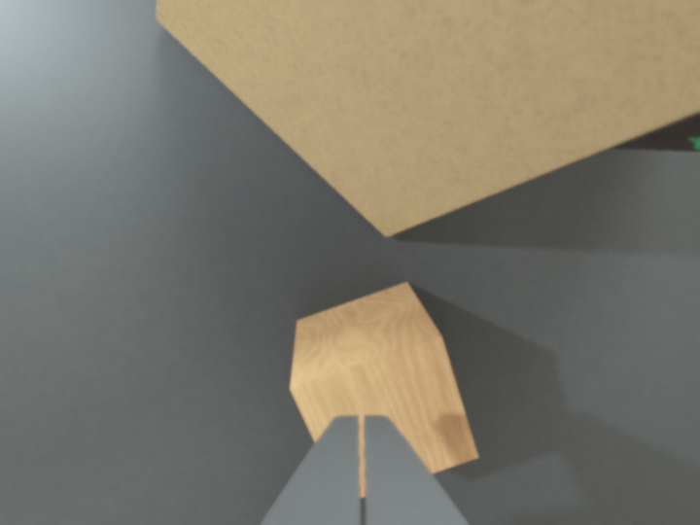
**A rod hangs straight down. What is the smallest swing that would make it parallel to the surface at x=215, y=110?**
Around 90°

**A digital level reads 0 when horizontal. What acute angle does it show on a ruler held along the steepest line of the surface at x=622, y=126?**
Around 55°

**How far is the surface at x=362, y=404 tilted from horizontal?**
Around 0°

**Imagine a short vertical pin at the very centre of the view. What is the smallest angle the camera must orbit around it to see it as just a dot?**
Around 18°

